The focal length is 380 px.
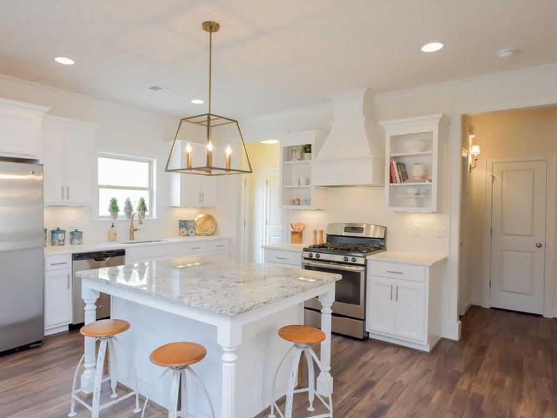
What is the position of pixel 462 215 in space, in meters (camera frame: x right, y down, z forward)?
(2.29, 0.08, 4.77)

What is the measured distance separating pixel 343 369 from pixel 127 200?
11.7ft

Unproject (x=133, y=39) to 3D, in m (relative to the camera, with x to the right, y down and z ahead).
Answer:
(-1.16, -1.35, 2.97)

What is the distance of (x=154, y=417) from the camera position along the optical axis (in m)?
2.48

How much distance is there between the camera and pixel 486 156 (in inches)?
212

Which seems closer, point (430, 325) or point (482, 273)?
point (430, 325)

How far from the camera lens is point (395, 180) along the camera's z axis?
4.23m

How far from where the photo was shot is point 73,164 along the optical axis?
14.1 feet

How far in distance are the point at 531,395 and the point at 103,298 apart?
4.22m

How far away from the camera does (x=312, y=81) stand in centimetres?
399

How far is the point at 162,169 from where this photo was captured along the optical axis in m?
5.58

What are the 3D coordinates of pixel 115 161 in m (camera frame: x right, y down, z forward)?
(-2.24, -0.65, 5.10)

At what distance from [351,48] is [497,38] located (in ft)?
3.60

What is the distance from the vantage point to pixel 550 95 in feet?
11.9

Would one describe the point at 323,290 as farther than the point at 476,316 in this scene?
No

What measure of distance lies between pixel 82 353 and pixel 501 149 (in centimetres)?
565

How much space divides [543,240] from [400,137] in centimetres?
244

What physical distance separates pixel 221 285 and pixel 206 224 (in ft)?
12.4

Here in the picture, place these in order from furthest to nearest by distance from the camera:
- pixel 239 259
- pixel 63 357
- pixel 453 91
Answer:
pixel 239 259 > pixel 453 91 > pixel 63 357

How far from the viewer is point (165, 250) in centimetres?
502

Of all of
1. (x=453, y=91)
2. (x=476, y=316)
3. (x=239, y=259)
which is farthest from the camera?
(x=239, y=259)

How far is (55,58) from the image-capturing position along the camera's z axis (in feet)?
11.1

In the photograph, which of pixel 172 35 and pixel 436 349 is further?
pixel 436 349
